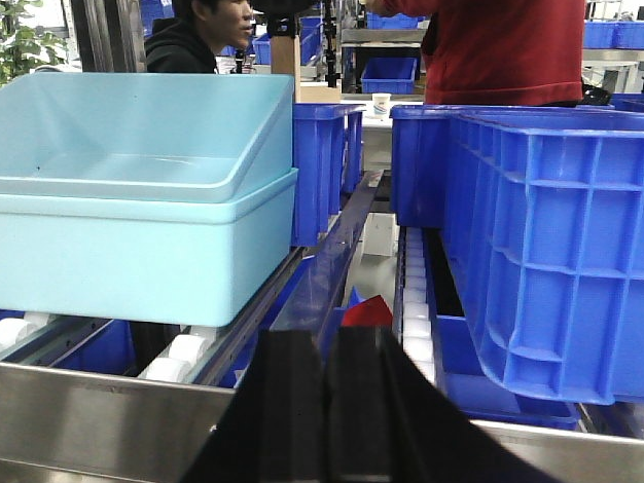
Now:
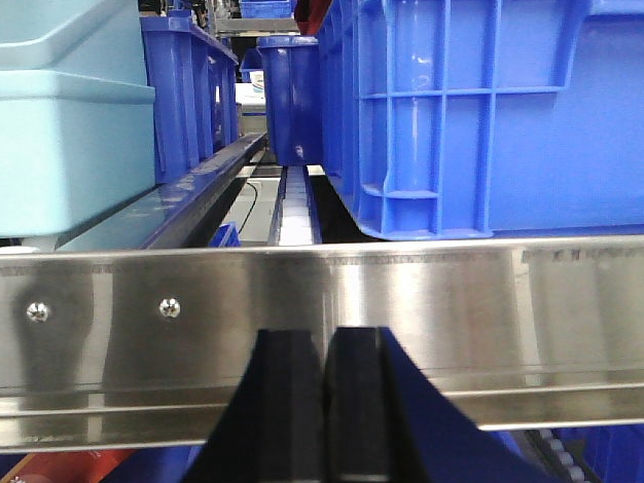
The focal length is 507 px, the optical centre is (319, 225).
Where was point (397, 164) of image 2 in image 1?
[524, 325]
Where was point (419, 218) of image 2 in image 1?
[541, 374]
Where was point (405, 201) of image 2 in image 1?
[530, 359]
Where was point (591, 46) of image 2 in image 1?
out of view
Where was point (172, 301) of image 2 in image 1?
hidden
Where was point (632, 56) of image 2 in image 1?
out of view
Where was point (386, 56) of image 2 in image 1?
[523, 232]
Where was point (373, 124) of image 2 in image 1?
[504, 276]
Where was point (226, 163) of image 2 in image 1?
[352, 233]
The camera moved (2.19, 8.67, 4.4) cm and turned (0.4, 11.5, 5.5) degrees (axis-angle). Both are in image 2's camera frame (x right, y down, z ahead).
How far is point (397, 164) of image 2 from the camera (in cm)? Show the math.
In image 1: (524, 325)
Lens distortion: small
With the camera's turn undone = (524, 325) rotated by (-0.4, -11.5, -5.5) degrees = (422, 308)
Shift in y = 308 − 164 = 144 px
Pixels from centre = 308 − 225 = 83 px
Depth = (focal length × move down − pixels from centre × move ahead) ÷ shift = (507 × 8.67 − 83 × 4.4) ÷ 144 = (4395.69 − 365.2) ÷ 144 = 4030.49 ÷ 144 = 28.0 cm
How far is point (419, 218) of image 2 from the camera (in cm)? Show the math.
In image 1: (541, 374)
Lens distortion: small
With the camera's turn undone = (541, 374) rotated by (-0.4, -11.5, -5.5) degrees = (441, 352)
Shift in y = 352 − 218 = 134 px
Pixels from centre = 352 − 225 = 127 px
Depth = (focal length × move down − pixels from centre × move ahead) ÷ shift = (507 × 8.67 − 127 × 4.4) ÷ 134 = (4395.69 − 558.8) ÷ 134 = 3836.89 ÷ 134 = 28.6 cm
